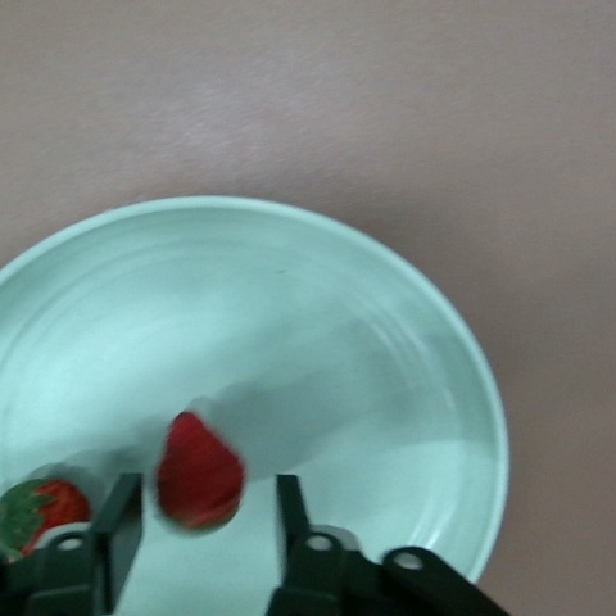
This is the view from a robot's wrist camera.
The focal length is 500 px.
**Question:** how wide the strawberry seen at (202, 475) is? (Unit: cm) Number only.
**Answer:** 2.8

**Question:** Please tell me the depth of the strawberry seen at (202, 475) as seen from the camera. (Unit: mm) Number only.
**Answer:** 155

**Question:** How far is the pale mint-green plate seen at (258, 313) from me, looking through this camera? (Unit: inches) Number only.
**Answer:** 6.7

